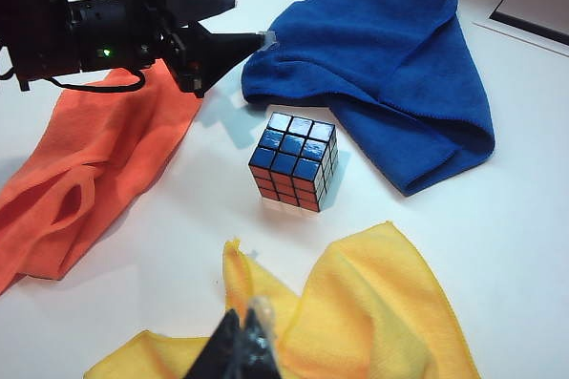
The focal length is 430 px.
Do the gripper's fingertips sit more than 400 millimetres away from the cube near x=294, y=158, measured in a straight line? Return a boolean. false
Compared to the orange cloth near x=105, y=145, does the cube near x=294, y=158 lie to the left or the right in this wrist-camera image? right
